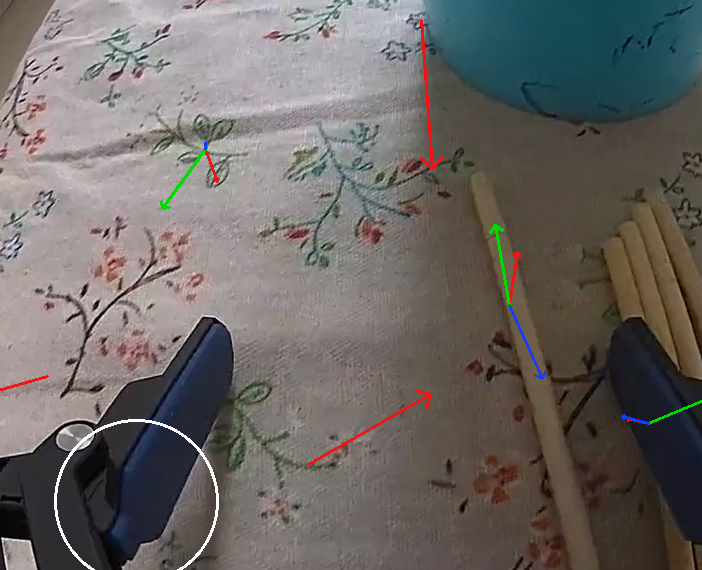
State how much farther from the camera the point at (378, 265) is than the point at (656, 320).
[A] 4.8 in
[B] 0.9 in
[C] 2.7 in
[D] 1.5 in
B
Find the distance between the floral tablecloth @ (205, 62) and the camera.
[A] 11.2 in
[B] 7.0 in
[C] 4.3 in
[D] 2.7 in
B
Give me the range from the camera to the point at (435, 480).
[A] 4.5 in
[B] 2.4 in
A
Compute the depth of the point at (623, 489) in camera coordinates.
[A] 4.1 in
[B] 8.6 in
A
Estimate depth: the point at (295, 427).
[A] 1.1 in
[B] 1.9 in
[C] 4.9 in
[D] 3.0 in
C
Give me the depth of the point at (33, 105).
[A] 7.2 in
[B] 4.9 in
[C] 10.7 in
A
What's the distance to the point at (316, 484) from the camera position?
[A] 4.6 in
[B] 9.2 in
A
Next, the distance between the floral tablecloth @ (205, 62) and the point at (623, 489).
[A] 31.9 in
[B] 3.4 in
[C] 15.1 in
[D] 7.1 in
D
